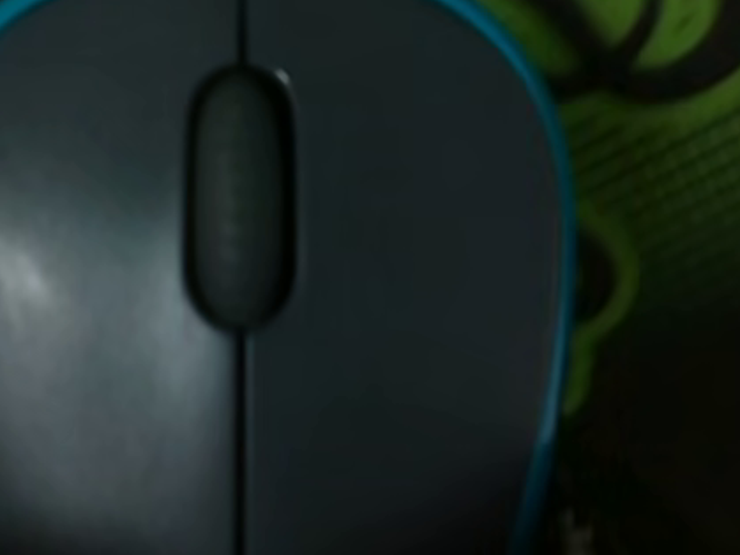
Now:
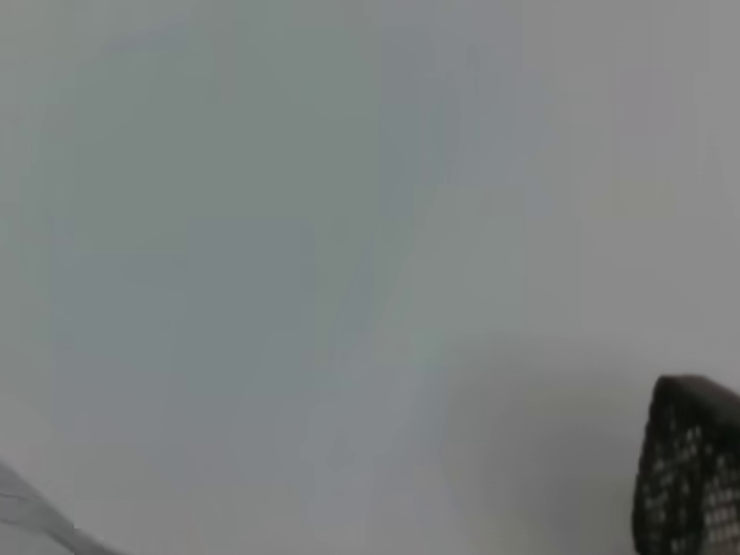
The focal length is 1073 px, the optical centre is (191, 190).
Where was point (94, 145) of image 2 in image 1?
out of view
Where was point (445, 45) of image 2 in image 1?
out of view
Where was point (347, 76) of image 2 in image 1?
out of view
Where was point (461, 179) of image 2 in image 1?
out of view
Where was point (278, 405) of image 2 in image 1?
out of view
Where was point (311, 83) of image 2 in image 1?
out of view
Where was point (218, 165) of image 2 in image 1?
out of view
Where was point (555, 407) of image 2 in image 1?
out of view
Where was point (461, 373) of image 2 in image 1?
out of view
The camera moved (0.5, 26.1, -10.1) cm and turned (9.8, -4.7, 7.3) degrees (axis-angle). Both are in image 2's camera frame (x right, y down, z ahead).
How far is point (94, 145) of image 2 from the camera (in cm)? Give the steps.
Same point in image 1: out of view, so can't triangulate
Depth by eye ≈ 32.0 cm
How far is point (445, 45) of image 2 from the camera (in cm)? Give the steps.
Same point in image 1: out of view, so can't triangulate
Depth by eye ≈ 30.6 cm
